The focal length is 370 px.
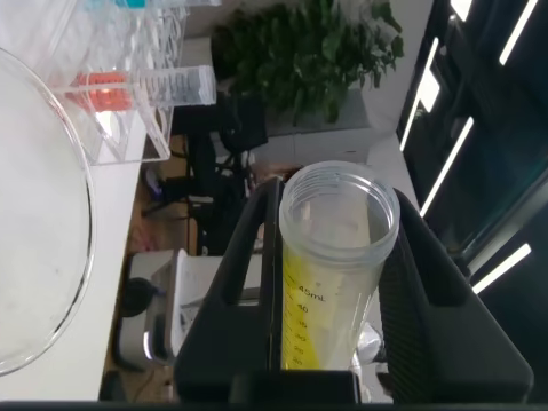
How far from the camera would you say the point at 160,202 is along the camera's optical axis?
2.49m

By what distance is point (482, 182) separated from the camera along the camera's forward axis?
4.05 m

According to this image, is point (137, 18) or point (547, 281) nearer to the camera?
point (137, 18)

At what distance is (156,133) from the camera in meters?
0.32

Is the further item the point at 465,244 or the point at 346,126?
the point at 465,244

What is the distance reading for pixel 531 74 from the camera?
331.4 cm

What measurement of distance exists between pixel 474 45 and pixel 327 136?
220.3 cm

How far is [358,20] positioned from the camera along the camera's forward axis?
2.75 m

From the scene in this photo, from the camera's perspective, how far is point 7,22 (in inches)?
10.29

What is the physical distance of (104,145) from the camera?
36.7 cm

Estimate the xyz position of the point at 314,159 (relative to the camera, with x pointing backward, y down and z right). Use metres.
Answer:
(-3.657, -0.450, 0.401)

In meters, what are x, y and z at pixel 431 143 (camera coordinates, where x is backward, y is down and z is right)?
(-4.914, -0.838, 2.148)

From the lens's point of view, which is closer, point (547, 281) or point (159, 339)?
point (159, 339)

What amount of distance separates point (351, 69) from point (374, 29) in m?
0.35

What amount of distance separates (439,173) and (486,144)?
81.6 centimetres

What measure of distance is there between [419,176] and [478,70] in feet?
5.02

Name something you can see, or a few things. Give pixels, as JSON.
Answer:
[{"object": "tube", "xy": [328, 263]}, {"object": "beaker", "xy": [14, 285]}]

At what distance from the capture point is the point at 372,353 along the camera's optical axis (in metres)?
1.78
